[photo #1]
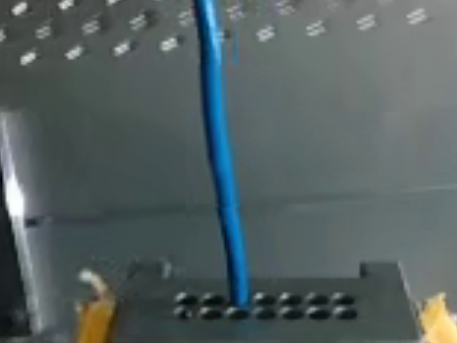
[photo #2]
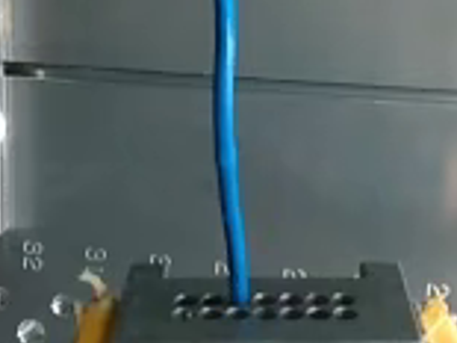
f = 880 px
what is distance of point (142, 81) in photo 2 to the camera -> 25.0 cm.
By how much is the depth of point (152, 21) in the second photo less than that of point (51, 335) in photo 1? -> 14.5 cm.
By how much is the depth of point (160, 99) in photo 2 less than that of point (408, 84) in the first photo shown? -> 10.1 cm.
